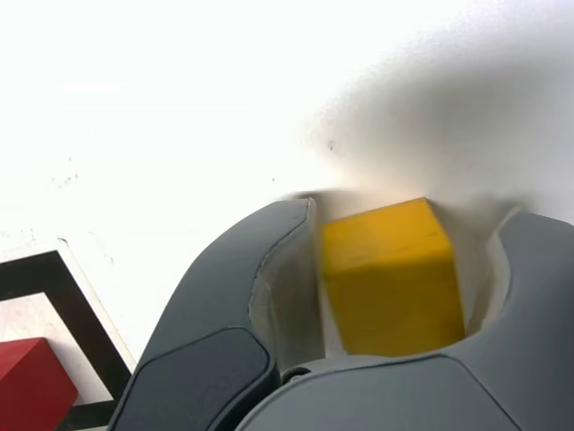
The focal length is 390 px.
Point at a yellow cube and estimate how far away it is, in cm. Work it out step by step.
Pixel: (394, 279)
Endpoints: (329, 297), (456, 267)
Size in pixels = √((456 − 329)² + (297 − 267)²) = 130 px
Real size ≈ 3.9 cm
Distance = focal length × real size ÷ size in pixels = 390 × 3.9 ÷ 130 = 11.7 cm
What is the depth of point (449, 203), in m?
0.149
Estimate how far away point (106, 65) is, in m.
0.135
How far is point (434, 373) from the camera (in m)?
0.059
